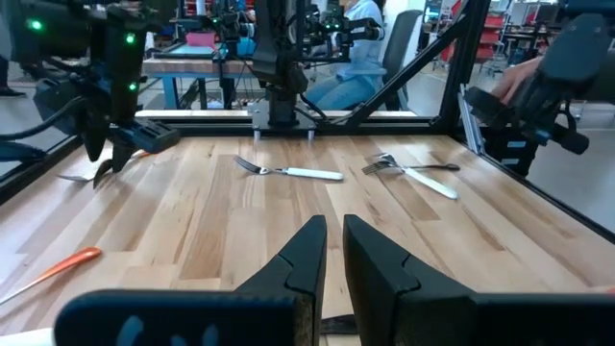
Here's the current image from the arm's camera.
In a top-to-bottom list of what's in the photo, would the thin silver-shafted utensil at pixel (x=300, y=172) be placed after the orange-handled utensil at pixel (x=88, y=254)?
no

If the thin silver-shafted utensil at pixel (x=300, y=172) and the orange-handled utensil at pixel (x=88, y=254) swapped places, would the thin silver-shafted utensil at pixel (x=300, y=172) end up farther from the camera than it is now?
no

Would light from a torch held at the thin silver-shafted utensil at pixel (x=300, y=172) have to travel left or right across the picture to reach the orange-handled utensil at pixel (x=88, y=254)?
left

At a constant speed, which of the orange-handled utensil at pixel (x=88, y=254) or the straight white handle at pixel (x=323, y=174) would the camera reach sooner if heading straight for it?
the orange-handled utensil

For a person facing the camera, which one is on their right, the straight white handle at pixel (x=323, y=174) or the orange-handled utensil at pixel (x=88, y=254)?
the orange-handled utensil

